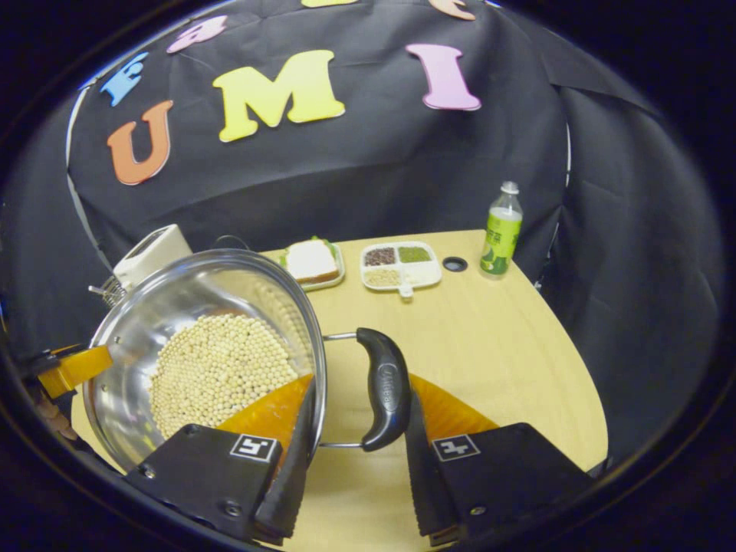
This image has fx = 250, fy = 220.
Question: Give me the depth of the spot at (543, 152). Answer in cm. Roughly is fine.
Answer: 57 cm

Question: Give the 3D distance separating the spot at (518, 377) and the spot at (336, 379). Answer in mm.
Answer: 270 mm

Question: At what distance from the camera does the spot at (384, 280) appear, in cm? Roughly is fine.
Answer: 48 cm

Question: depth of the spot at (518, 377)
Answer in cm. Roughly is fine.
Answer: 28 cm

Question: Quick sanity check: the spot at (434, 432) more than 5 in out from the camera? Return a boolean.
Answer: false

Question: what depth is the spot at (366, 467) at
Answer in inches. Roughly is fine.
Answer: 8 in

